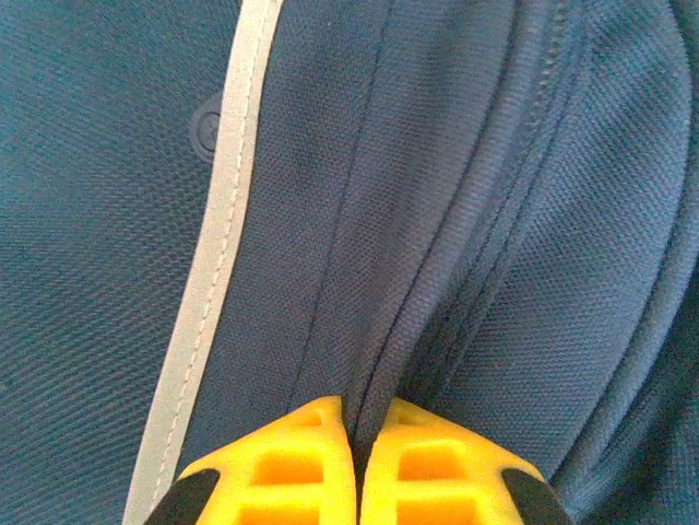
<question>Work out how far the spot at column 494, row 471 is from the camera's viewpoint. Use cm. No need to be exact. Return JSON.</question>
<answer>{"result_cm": 6}</answer>
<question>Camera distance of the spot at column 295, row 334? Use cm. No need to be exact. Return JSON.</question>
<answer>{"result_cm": 10}</answer>
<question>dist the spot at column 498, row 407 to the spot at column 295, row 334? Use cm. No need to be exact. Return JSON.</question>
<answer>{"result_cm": 5}</answer>
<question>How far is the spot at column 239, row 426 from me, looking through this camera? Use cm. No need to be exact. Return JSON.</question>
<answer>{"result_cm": 11}</answer>
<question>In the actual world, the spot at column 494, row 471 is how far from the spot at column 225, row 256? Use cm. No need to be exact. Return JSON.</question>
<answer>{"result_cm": 7}</answer>
